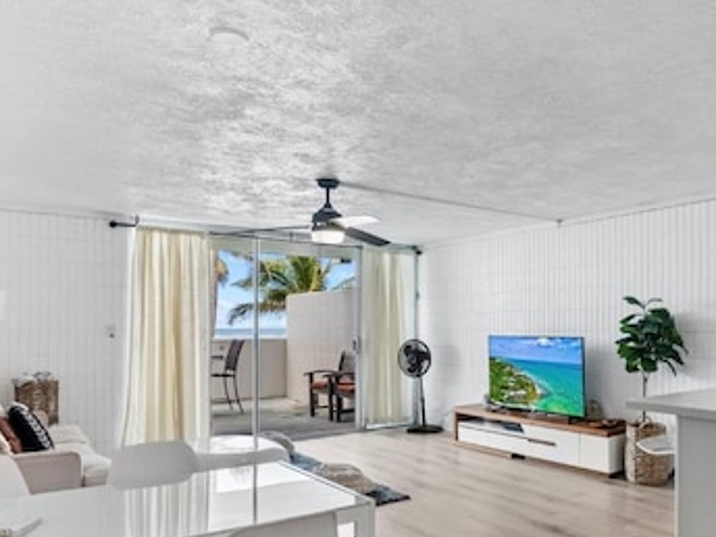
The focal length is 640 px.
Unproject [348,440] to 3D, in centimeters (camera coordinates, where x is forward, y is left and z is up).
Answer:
(688, 8, -184)

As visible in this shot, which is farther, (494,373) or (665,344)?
(494,373)

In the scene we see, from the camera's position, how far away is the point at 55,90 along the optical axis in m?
3.11

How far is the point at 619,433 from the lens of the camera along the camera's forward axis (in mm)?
4877

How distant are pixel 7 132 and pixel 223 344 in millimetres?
5194

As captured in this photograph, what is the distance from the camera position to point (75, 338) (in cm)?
618

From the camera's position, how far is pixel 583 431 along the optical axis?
197 inches

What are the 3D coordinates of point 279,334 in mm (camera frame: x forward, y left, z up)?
(9130, 1007, -922)

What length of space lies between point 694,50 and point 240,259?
583 centimetres

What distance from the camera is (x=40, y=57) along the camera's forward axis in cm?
276

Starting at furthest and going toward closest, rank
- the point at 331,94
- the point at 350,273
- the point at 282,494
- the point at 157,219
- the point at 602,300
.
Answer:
the point at 350,273
the point at 157,219
the point at 602,300
the point at 331,94
the point at 282,494

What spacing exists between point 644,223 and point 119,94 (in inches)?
154

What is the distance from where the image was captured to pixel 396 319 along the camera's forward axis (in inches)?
306

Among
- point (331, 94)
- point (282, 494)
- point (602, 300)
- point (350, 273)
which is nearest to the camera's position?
point (282, 494)

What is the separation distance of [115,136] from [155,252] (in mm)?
2904

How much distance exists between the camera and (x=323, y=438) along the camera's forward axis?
7086 mm

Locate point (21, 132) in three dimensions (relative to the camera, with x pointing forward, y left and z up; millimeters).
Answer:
(3809, 1686, 682)

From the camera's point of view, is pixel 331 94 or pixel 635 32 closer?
pixel 635 32

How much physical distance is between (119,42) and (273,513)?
5.71 ft

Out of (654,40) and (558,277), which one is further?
(558,277)

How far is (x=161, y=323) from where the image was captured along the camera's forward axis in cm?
650

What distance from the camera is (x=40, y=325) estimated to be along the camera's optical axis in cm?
605

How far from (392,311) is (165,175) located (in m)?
3.72
